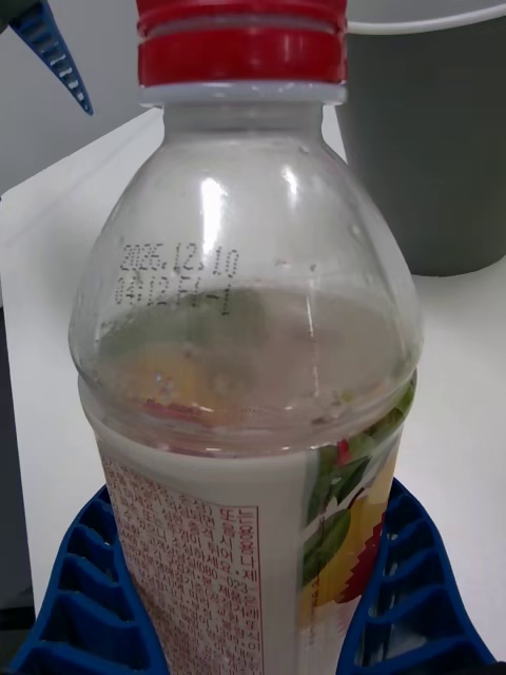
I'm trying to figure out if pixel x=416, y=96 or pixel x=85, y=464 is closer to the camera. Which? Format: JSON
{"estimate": "pixel x=416, y=96"}

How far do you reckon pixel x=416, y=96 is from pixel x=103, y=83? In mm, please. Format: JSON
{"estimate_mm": 717}

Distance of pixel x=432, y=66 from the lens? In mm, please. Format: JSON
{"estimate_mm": 234}

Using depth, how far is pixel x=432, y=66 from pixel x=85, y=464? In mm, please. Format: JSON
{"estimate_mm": 408}

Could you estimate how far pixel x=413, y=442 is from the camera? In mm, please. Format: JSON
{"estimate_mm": 323}

